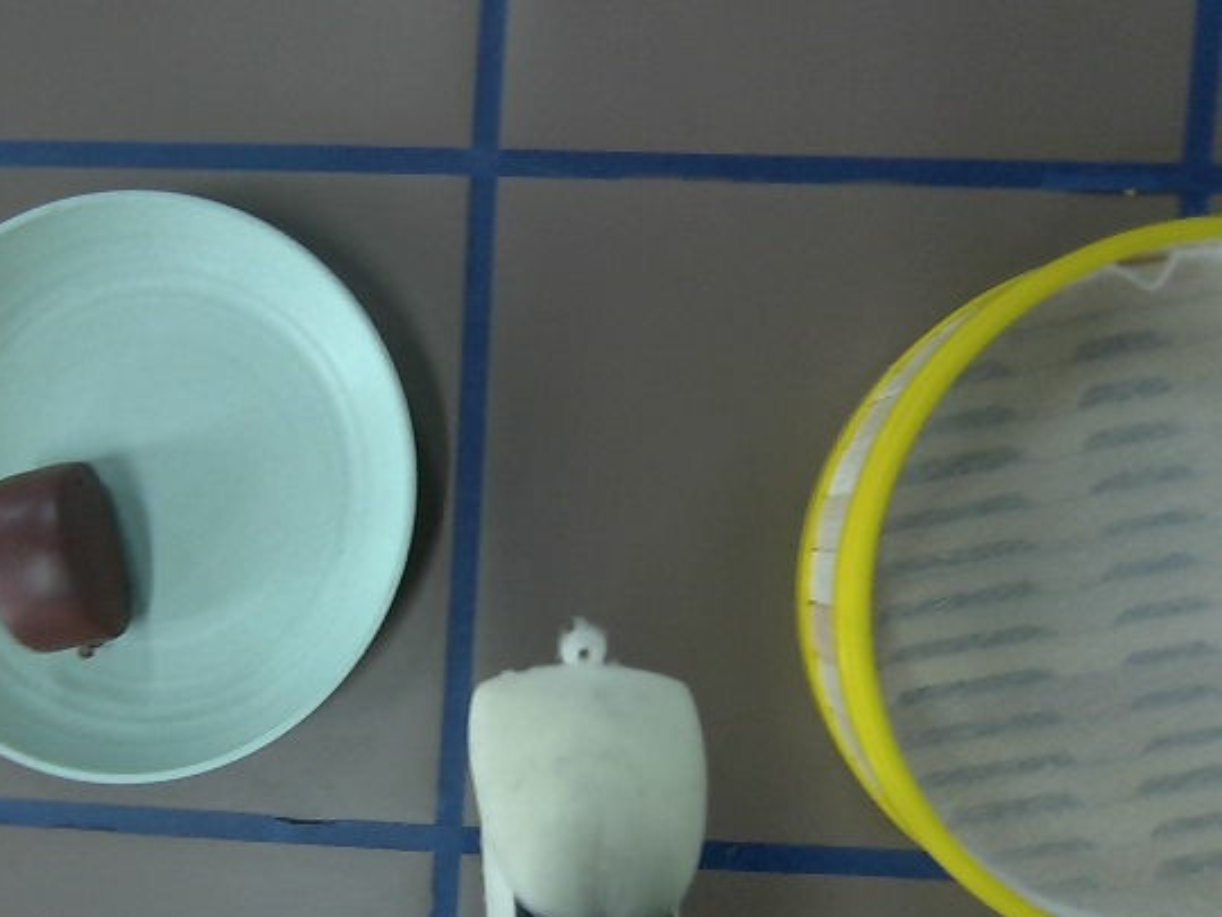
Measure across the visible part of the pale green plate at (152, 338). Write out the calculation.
Actual span ≈ 19.9 cm
Edge pixels: (130, 193), (130, 780)
Apparent span = 780 − 193 = 587 px
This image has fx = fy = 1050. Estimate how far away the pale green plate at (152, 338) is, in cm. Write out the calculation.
Depth = focal length × actual span ÷ apparent span = 1050 × 19.9 ÷ 587 = 35.6 cm
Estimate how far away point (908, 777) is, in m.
0.299
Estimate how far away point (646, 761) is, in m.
0.159
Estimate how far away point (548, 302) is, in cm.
36.9
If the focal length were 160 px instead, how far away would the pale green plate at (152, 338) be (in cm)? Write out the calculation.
Depth = focal length × actual span ÷ apparent span = 160 × 19.9 ÷ 587 = 5.4 cm
